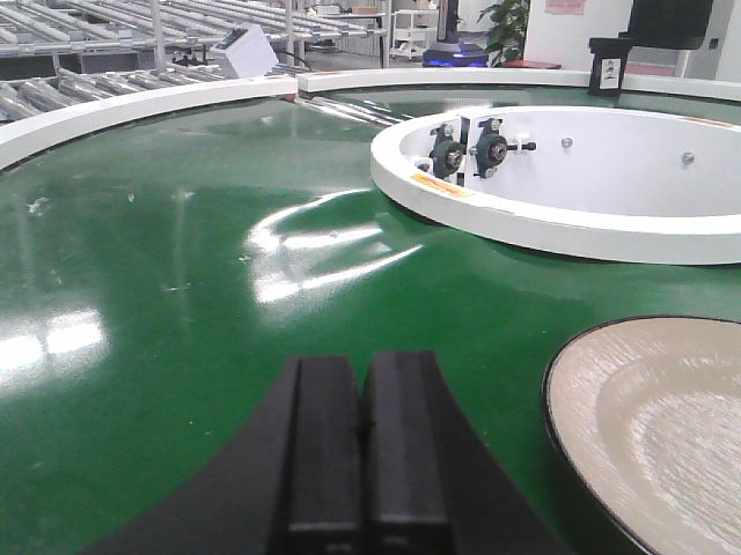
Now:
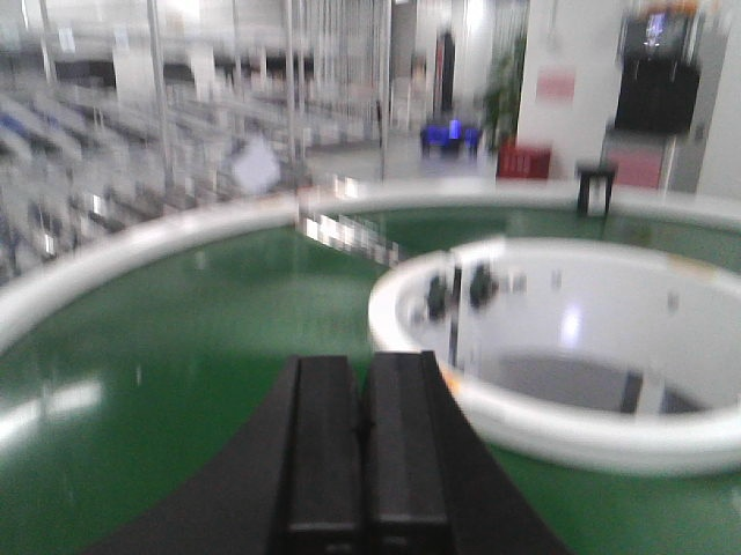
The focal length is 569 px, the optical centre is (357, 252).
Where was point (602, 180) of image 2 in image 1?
[617, 54]
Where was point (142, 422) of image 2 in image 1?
[135, 230]
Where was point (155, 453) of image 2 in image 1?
[149, 251]
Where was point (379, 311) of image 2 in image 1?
[382, 146]
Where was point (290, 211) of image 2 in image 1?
[288, 82]
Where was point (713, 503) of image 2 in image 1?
[737, 285]
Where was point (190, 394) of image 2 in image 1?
[185, 212]
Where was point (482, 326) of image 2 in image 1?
[488, 190]
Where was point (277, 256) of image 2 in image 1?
[275, 119]
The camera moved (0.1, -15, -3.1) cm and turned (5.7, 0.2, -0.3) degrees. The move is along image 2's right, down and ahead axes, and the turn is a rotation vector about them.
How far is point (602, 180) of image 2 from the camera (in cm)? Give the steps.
Same point in image 1: (617, 54)
Lens distortion: small
Without the rotation = (617, 54) rotated by (-5.7, -0.2, 0.3) degrees = (608, 117)
Disparity in y = 117 − 180 = -63 px
Pixels from centre = 117 − 252 = -135 px
Depth = (focal length × move down − pixels from centre × move ahead) ÷ disparity = (569 × (-15) − (-135) × (-3.1)) ÷ (-63) = (-8535 − 418.5) ÷ (-63) = -8953.5 ÷ (-63) = 142.1 cm
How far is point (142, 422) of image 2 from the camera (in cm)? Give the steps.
Same point in image 1: (135, 230)
Lens distortion: small
Without the rotation = (135, 230) rotated by (-5.7, -0.2, 0.3) degrees = (132, 285)
Disparity in y = 285 − 422 = -137 px
Pixels from centre = 285 − 252 = 33 px
Depth = (focal length × move down − pixels from centre × move ahead) ÷ disparity = (569 × (-15) − 33 × (-3.1)) ÷ (-137) = (-8535 − (-102.3)) ÷ (-137) = -8432.7 ÷ (-137) = 61.6 cm
